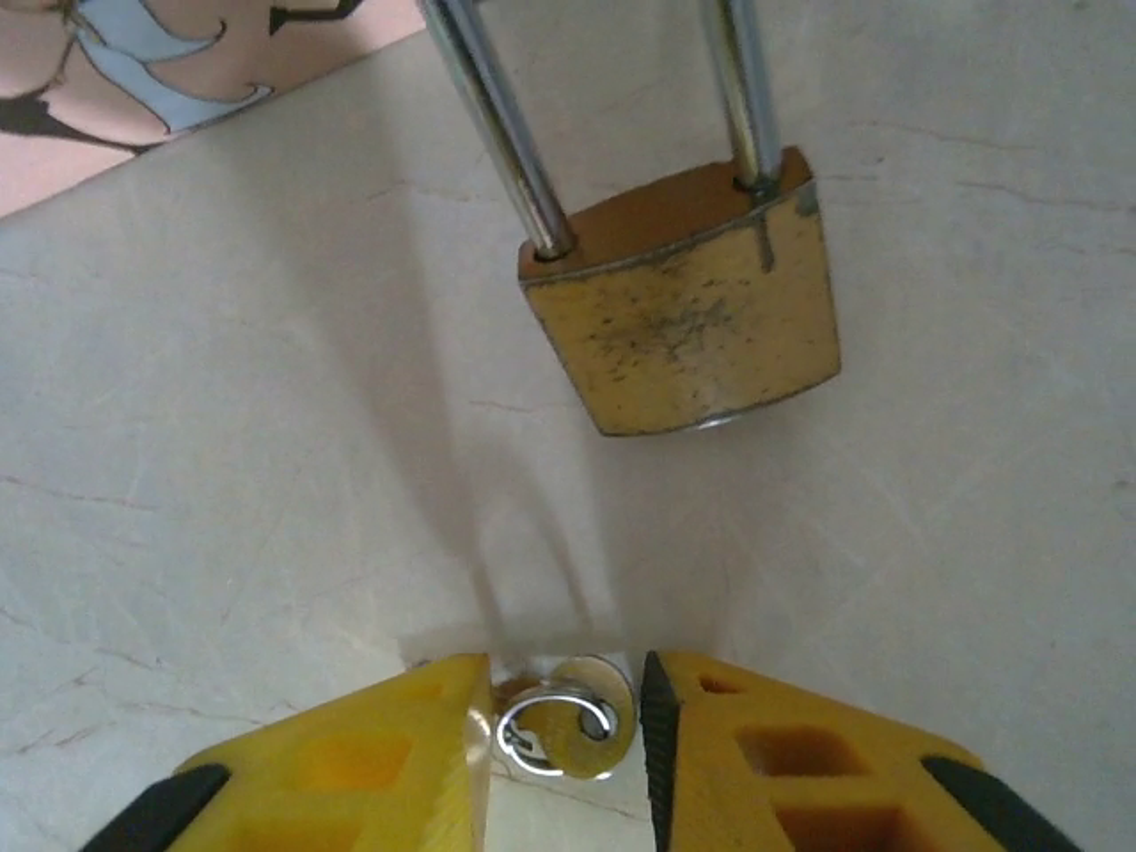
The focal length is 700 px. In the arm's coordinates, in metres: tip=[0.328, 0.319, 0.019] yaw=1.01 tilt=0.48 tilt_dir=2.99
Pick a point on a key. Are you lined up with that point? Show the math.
Key: at (563, 725)
Where the gripper would land: (575, 683)
Offset right in the image ≈ -0.002 m
Offset up in the image ≈ -0.006 m
Image right, in the arm's axes = (cos(yaw), sin(yaw)) = (cos(1.01), sin(1.01)) = (0.532, 0.847)
Image up, in the arm's axes = (-sin(yaw), cos(yaw)) = (-0.847, 0.532)
Move = offset right × image right + offset up × image up = -0.002 × (0.532, 0.847) + (-0.006) × (-0.847, 0.532) = (0.004, -0.005) m
Goal = tip + move = (0.328, 0.319) + (0.004, -0.005) = (0.332, 0.314) m
Distance to move = √(0.004² + (-0.005)²) = 0.006 m
Lined up (within 0.02 m)? 0.006 < 0.02, so yes
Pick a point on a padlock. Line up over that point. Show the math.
Padlock: at (684, 302)
Where the gripper would land: (575, 683)
Offset right in the image ≈ 0.016 m
Offset up in the image ≈ 0.048 m
Image right, in the arm's axes = (cos(yaw), sin(yaw)) = (cos(1.01), sin(1.01)) = (0.532, 0.847)
Image up, in the arm's axes = (-sin(yaw), cos(yaw)) = (-0.847, 0.532)
Move = offset right × image right + offset up × image up = 0.016 × (0.532, 0.847) + 0.048 × (-0.847, 0.532) = (-0.032, 0.039) m
Goal = tip + move = (0.328, 0.319) + (-0.032, 0.039) = (0.296, 0.358) m
Distance to move = √((-0.032)² + 0.039²) = 0.050 m
Lined up to begin with (within 0.02 m)? 0.050 ≥ 0.02, so no
